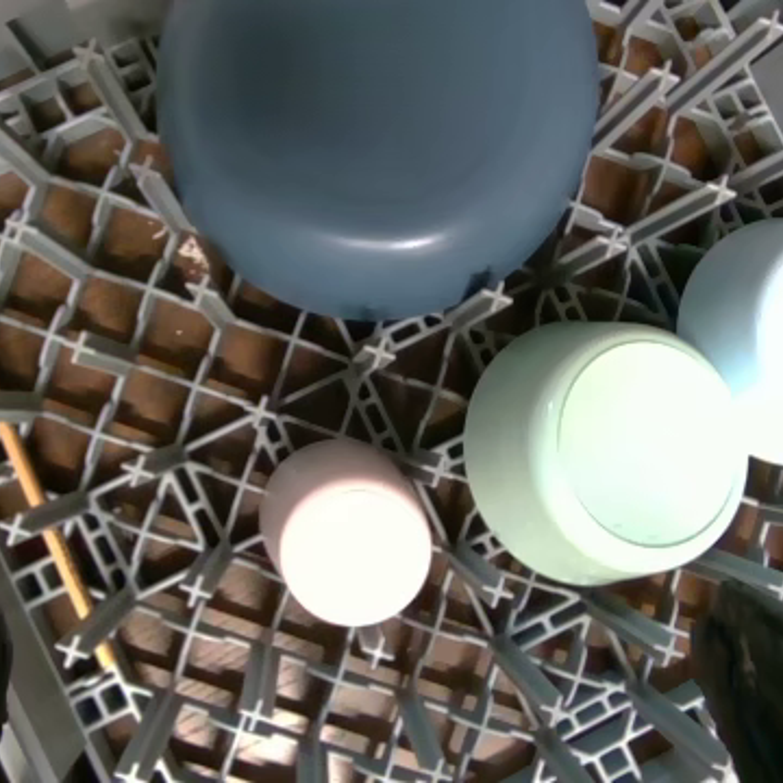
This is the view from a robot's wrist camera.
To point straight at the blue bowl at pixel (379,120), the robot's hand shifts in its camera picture up.
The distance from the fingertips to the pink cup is 169 mm.
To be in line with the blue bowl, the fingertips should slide 13 mm to the right.
